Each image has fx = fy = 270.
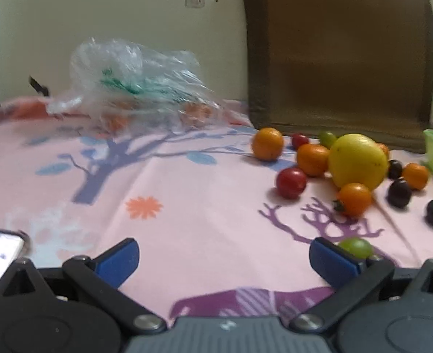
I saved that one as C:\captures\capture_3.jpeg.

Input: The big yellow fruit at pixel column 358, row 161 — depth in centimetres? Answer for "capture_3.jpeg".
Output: ~22.5 cm.
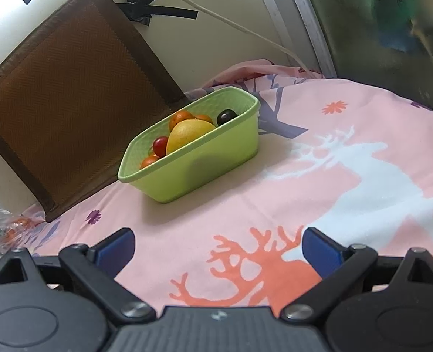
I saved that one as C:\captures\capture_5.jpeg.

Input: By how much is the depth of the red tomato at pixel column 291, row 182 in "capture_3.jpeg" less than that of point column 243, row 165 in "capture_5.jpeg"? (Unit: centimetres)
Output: 5.8 cm.
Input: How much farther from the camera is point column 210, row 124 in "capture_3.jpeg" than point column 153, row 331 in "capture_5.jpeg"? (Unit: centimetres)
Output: 38.1 cm.
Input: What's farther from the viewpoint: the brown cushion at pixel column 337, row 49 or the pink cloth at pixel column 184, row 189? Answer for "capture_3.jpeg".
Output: The brown cushion.
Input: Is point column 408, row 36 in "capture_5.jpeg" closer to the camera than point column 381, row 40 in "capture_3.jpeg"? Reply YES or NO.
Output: YES.
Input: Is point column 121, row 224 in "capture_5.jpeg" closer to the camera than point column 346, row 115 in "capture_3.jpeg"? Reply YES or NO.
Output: YES.
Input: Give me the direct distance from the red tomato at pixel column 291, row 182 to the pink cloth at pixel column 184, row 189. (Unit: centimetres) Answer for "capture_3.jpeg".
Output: ~9.9 cm.
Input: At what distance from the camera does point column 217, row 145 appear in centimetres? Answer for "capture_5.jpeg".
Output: ~27.3 cm.
